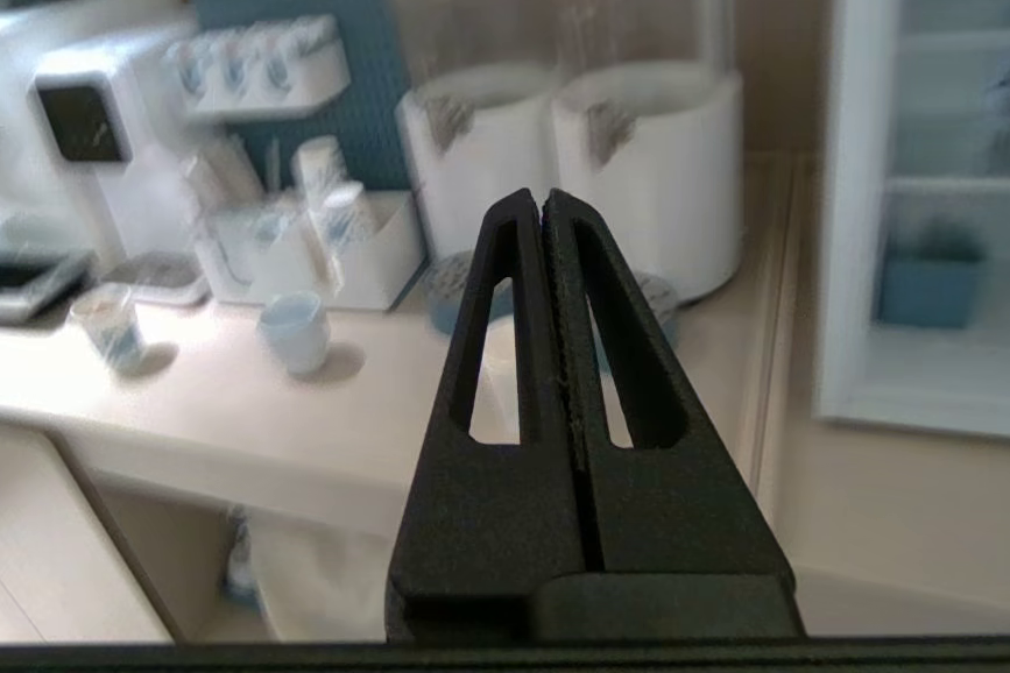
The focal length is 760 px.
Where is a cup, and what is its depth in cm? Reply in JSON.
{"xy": [291, 321], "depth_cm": 90.7}
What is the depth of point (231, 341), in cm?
99.2
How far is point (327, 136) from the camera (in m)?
1.065
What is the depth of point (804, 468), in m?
0.654
